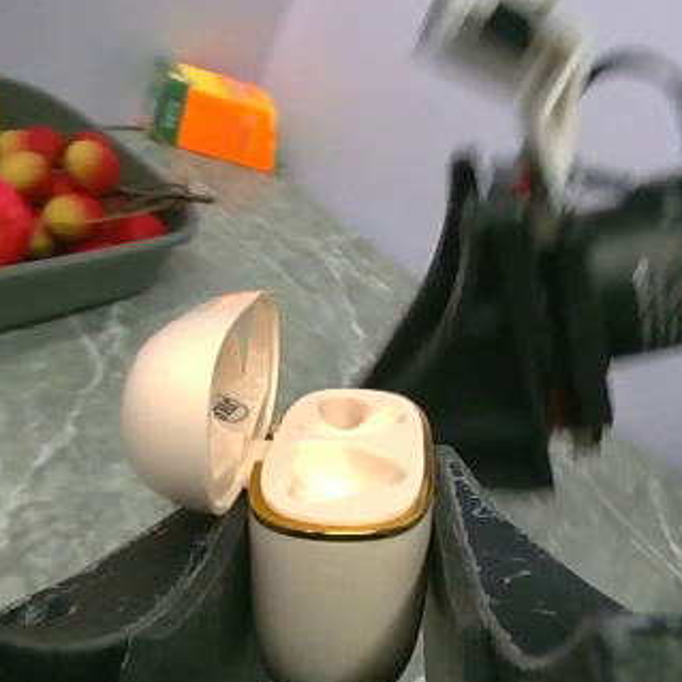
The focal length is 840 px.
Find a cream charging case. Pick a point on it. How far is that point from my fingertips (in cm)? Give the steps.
Where the fingertips would meet: at (357, 460), depth ≈ 14.9 cm
Cream charging case: at (338, 482), depth ≈ 10.7 cm
Forward = object depth − fingertip depth = 10.7 − 14.9 = -4.2 cm
Right of the fingertips ≈ -0.1 cm
Down from the fingertips ≈ -0.2 cm
Total distance = √(forward² + right² + down²) = √((-4.2)² + (-0.1)² + (-0.2)²) = 4.2 cm
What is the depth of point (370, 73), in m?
0.904
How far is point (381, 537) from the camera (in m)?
0.097
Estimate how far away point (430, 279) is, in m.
0.319
